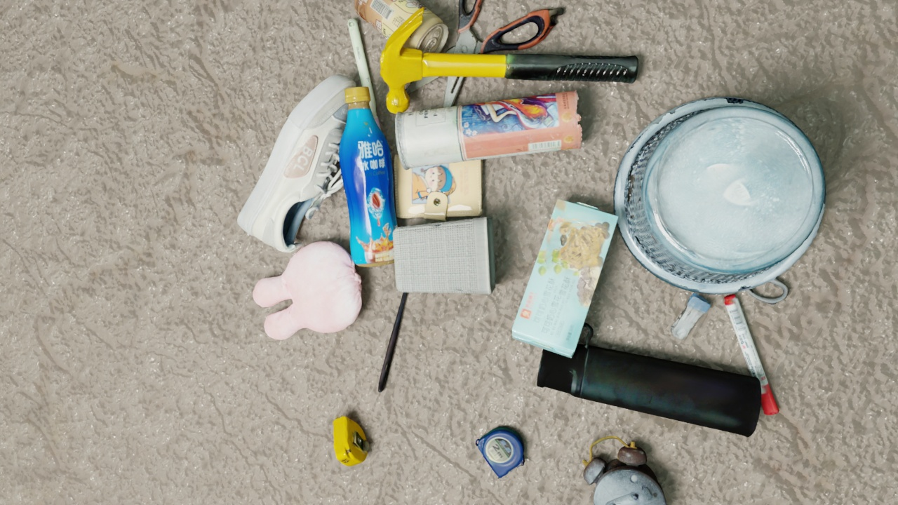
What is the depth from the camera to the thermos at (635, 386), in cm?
75.2
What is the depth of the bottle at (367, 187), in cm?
80.1
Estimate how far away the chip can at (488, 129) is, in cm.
77.0
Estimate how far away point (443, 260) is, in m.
0.739
